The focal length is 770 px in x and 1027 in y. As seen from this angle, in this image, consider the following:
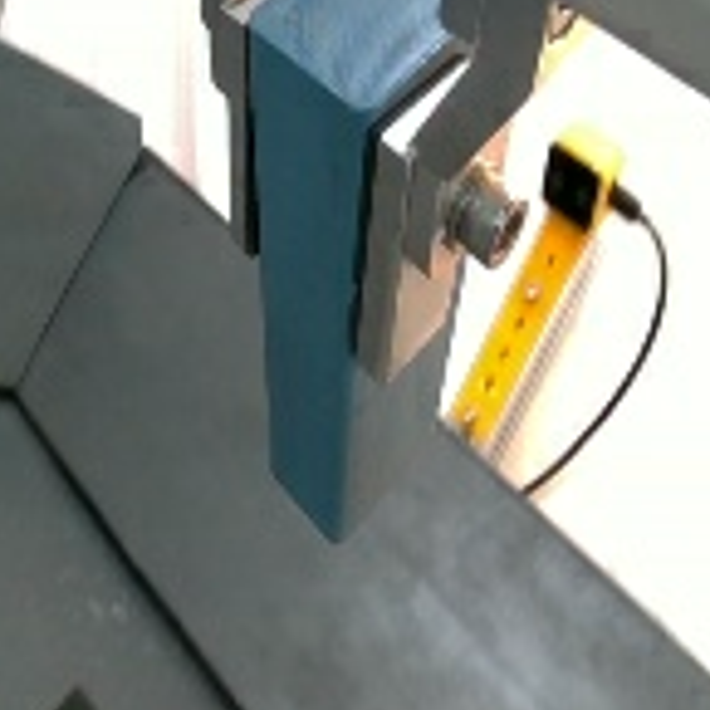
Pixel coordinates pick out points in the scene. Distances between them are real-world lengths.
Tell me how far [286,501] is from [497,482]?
0.14 m

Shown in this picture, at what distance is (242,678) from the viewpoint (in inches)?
16.94

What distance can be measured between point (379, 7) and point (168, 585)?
0.38 metres

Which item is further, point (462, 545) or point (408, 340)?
point (462, 545)

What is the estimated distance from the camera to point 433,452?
0.51 m

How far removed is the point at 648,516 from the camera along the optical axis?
0.52m

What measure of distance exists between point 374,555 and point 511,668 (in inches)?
3.71

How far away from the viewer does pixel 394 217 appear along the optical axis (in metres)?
0.12

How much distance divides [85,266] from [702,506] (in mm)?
465

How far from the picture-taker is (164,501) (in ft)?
1.61

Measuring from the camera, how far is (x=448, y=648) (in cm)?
44.1

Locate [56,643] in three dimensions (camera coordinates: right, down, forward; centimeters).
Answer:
(-15.9, 11.5, 38.8)

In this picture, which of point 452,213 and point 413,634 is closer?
point 452,213

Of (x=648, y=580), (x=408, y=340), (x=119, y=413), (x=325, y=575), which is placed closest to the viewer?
(x=408, y=340)

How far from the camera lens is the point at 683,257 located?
558 millimetres

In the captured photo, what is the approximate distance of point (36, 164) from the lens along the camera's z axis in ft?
1.92

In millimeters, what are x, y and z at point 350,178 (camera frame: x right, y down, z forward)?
(-1, -21, 124)

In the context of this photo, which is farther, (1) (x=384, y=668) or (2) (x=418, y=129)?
(1) (x=384, y=668)

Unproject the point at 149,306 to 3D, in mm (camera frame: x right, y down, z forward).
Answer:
(-159, -28, 584)

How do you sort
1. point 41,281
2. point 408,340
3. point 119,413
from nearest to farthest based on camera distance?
point 408,340
point 119,413
point 41,281

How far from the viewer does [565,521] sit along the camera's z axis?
1.880 feet

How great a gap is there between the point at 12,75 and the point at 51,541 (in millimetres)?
285

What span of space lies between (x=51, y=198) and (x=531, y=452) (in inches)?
15.90
